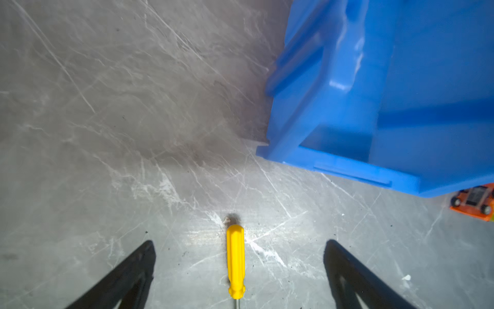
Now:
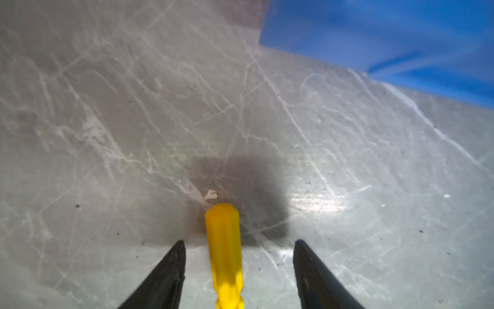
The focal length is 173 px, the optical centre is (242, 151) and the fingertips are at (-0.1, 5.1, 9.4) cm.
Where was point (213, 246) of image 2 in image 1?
[231, 249]
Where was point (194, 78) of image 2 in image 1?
[221, 160]
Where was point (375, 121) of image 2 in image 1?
[305, 179]
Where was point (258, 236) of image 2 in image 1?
[252, 244]
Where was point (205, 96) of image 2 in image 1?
[227, 168]
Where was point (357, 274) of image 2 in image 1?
[307, 263]
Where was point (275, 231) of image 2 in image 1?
[261, 240]
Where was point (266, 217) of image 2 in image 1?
[256, 232]
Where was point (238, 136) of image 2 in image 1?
[242, 188]
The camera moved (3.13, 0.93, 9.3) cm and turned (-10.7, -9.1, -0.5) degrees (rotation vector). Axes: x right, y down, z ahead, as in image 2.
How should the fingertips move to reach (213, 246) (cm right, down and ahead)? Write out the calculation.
Same point in image 1: (231, 249)
Lens distortion: small
With the camera's turn undone = (231, 249) rotated by (10.7, 9.1, 0.5) degrees = (258, 210)
Parallax in x = 258 - 213 = 45 px
Pixels from centre = 258 - 242 = 16 px
Depth = (focal length * move right - pixels from centre * move ahead) / parallax = (173 * 3.13 - 16 * 9.3) / 45 = (541.49 - 148.8) / 45 = 392.69 / 45 = 8.7 cm
Right of the camera: about -1.5 cm
Down from the camera: about 4.5 cm
Offset = (right, down, depth) - fingertips = (-1.5, 4.5, 8.7) - (-0.1, 5.1, 9.4) = (-1.4, -0.6, -0.7) cm
Between the fingers? yes
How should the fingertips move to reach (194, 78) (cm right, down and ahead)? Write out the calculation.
Same point in image 1: (221, 160)
Lens distortion: small
With the camera's turn undone = (221, 160) rotated by (10.7, 9.1, 0.5) degrees = (249, 127)
Parallax in x = 249 - 194 = 55 px
Pixels from centre = 249 - 242 = 7 px
Depth = (focal length * move right - pixels from centre * move ahead) / parallax = (173 * 3.13 - 7 * 9.3) / 55 = (541.49 - 65.1) / 55 = 476.39 / 55 = 8.7 cm
Right of the camera: about -2.4 cm
Down from the camera: about -3.4 cm
Offset = (right, down, depth) - fingertips = (-2.4, -3.4, 8.7) - (-0.1, 5.1, 9.4) = (-2.3, -8.5, -0.7) cm
Between the fingers? no
